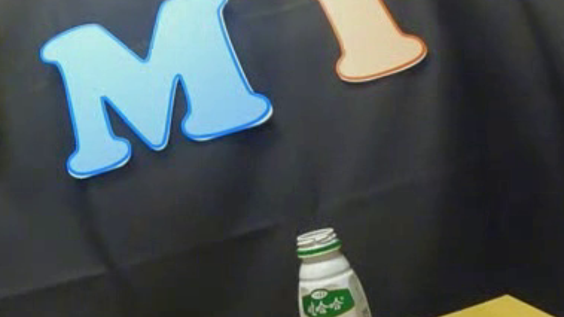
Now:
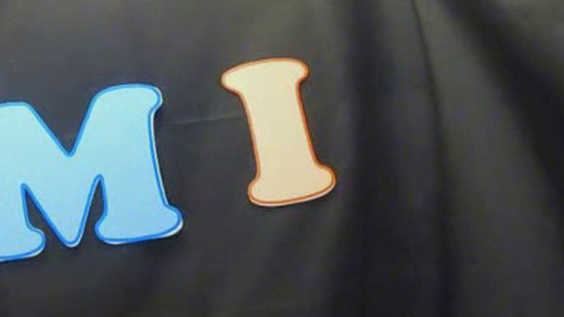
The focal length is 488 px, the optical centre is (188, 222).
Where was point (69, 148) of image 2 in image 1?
[143, 55]
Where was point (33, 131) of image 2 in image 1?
[106, 46]
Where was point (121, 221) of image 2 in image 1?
[207, 115]
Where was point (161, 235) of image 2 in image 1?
[251, 125]
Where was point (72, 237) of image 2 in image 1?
[158, 139]
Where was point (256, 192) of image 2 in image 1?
[344, 70]
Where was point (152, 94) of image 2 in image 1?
out of view
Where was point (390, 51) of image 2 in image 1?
out of view
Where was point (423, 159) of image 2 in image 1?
[512, 24]
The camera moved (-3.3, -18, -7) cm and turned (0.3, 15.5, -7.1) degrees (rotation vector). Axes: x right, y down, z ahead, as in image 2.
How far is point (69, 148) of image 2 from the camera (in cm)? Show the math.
Same point in image 1: (143, 55)
Lens distortion: too large to triangulate
Depth: about 77.7 cm
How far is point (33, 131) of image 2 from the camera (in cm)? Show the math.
Same point in image 1: (106, 46)
Lens distortion: too large to triangulate
Depth: about 76.7 cm
